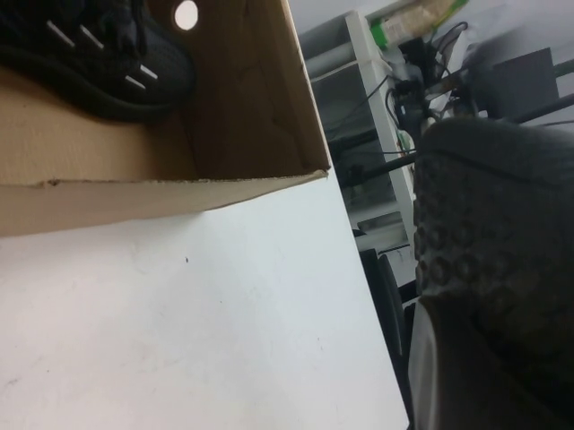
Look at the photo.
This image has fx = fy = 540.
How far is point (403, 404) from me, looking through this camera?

Around 81.7 cm.

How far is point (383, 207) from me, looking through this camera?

Around 249.1 cm.

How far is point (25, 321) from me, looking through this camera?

Around 31.4 cm.

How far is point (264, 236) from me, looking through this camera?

Around 58.4 cm.

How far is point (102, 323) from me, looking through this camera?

Around 36.1 cm.

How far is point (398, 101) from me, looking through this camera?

Around 141.8 cm.

